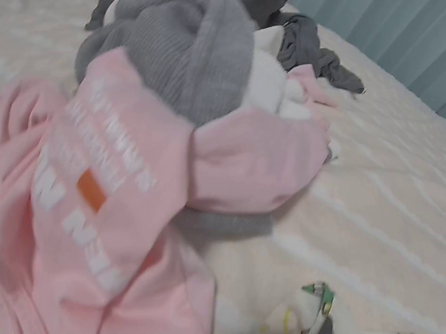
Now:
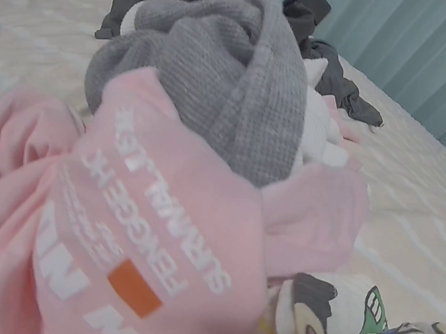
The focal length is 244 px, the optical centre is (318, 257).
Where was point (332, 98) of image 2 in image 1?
[308, 67]
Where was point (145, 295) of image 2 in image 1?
[98, 193]
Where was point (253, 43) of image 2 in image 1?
[203, 18]
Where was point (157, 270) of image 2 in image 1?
[106, 173]
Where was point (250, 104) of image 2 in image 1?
[193, 64]
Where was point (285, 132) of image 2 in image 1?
[224, 84]
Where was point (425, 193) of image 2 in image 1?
[407, 156]
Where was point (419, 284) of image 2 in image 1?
[390, 235]
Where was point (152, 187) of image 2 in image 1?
[108, 119]
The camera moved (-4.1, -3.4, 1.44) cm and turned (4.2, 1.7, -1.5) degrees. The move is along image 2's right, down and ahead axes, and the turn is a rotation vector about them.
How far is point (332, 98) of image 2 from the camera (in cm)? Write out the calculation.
In image 1: (308, 67)
Lens distortion: too large to triangulate
Estimated depth ~ 34.9 cm
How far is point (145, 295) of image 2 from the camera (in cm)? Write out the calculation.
In image 1: (98, 193)
Lens distortion: too large to triangulate
Estimated depth ~ 6.2 cm
